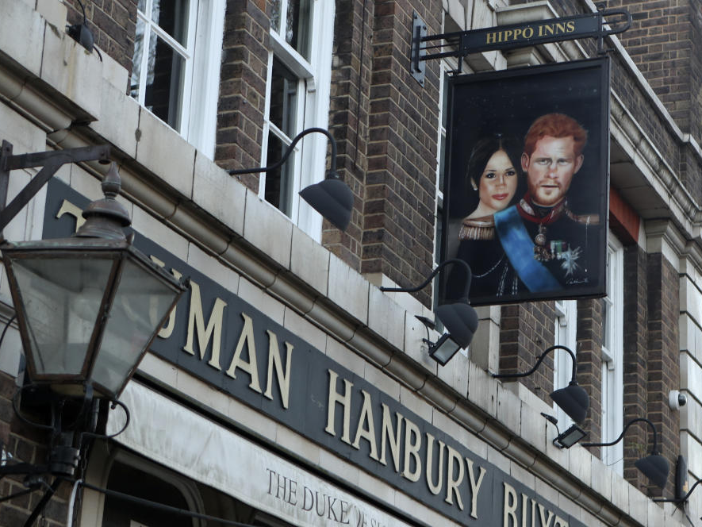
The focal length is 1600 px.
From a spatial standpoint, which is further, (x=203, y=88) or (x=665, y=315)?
(x=665, y=315)

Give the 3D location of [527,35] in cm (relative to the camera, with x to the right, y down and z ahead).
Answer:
(131, -170, 1190)

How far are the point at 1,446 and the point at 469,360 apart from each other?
573 cm

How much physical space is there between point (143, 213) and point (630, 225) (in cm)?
912

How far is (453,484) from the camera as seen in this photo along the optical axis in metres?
11.4

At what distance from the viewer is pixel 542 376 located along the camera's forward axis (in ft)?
44.4

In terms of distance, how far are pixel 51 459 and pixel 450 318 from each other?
478 cm

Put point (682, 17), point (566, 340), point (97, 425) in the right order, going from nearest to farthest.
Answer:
point (97, 425), point (566, 340), point (682, 17)

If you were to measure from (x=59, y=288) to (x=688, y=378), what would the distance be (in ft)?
39.2

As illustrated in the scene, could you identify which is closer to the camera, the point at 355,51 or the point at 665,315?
the point at 355,51

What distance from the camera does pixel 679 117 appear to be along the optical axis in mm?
18676

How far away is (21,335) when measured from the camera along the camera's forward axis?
6.06m

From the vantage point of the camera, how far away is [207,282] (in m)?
8.74

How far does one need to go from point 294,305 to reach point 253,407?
2.68 ft

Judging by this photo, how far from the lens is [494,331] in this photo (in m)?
13.0

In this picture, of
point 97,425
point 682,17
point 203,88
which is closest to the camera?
point 97,425

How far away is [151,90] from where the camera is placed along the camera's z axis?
9290mm

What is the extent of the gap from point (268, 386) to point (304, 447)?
1.80 feet

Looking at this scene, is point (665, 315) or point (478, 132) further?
point (665, 315)

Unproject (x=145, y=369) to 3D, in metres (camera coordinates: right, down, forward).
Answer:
(-1.04, 0.53, 8.05)

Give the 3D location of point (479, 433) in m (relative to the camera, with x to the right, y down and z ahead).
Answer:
(0.96, 1.27, 11.95)

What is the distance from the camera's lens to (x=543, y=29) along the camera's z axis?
39.1ft

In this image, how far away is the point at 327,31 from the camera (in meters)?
11.0
